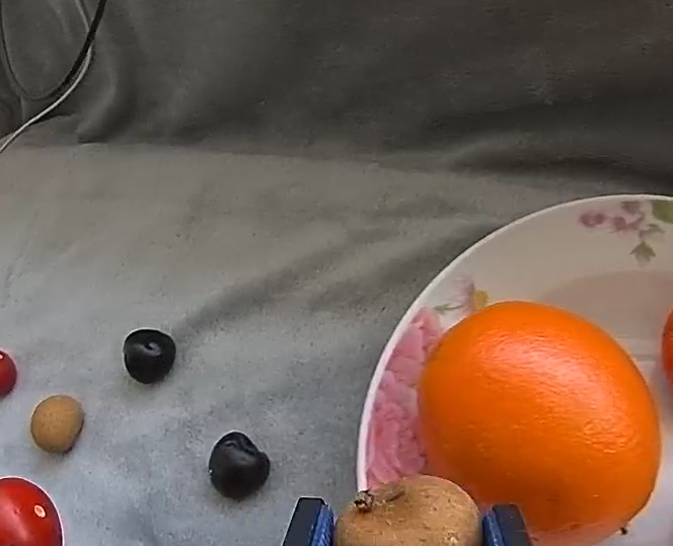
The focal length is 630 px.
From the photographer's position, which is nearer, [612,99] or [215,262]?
[612,99]

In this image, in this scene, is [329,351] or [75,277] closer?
[329,351]

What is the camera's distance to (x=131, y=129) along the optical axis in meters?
0.41

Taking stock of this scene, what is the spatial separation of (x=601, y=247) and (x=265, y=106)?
0.686 ft

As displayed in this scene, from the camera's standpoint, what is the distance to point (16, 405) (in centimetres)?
29.9

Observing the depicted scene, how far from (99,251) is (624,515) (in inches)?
11.49

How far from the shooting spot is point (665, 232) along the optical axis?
7.97 inches

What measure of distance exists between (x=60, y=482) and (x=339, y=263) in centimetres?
16.6

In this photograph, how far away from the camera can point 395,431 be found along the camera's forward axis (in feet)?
0.64

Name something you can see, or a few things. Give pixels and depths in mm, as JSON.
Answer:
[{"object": "brown longan-like fruit", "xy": [409, 539], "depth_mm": 105}]

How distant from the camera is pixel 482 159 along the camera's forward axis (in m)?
0.29

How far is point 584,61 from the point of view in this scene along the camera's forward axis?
228 millimetres

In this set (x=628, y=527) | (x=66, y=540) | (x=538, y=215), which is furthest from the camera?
(x=66, y=540)

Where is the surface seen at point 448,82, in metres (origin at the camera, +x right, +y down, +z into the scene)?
(0.049, -0.088, 0.275)

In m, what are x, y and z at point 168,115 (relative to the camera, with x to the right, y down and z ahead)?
(-0.111, -0.105, 0.394)

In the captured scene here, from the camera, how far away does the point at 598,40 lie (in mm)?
217

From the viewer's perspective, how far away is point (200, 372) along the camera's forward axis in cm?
26.6

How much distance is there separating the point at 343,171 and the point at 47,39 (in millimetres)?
241
